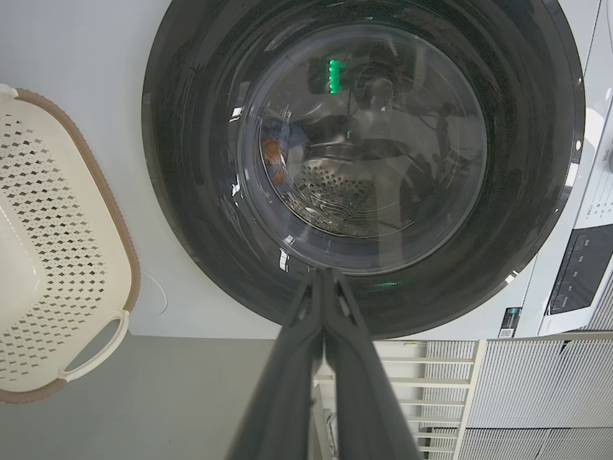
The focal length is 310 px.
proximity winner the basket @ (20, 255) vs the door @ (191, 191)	The door.
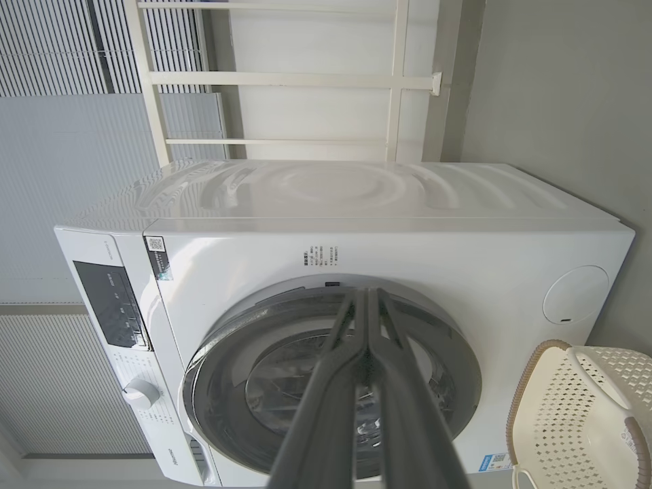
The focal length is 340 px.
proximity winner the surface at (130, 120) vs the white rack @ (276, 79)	The white rack @ (276, 79).
